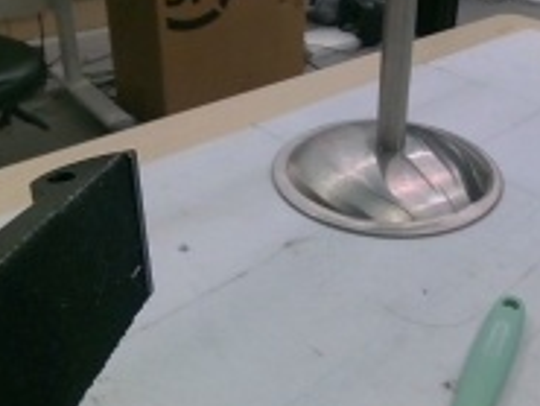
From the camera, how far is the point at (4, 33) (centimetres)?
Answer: That's 240.3 centimetres.
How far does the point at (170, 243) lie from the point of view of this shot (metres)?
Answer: The point at (170, 243) sits about 0.355 metres away.
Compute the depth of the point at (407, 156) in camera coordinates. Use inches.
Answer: Roughly 16.2 inches.
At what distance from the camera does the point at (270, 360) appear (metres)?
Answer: 0.280 metres, roughly.
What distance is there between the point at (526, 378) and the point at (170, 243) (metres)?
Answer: Roughly 0.193 metres.
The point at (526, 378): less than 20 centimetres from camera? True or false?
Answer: False
